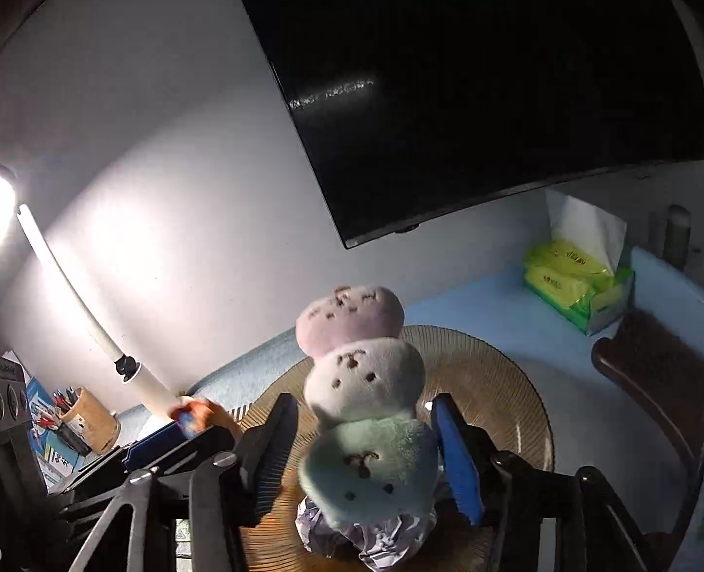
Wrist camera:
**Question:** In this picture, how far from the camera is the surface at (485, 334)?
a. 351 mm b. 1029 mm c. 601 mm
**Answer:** a. 351 mm

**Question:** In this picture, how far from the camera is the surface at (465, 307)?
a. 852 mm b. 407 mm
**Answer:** b. 407 mm

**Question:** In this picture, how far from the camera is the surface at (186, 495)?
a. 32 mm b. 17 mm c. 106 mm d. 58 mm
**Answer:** d. 58 mm

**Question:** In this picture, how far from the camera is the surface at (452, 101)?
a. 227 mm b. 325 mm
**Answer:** a. 227 mm

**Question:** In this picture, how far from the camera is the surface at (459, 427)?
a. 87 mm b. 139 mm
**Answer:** a. 87 mm

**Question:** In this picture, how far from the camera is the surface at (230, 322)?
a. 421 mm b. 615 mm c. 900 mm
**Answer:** a. 421 mm

